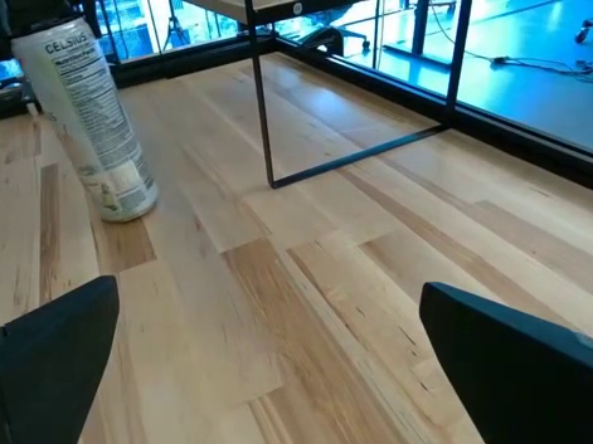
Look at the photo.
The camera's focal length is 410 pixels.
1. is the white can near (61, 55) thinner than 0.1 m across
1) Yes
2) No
1) Yes
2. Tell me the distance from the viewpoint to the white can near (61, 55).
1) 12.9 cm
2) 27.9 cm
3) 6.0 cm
2) 27.9 cm
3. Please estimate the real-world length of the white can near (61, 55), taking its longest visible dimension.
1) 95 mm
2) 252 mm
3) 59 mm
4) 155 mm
4) 155 mm
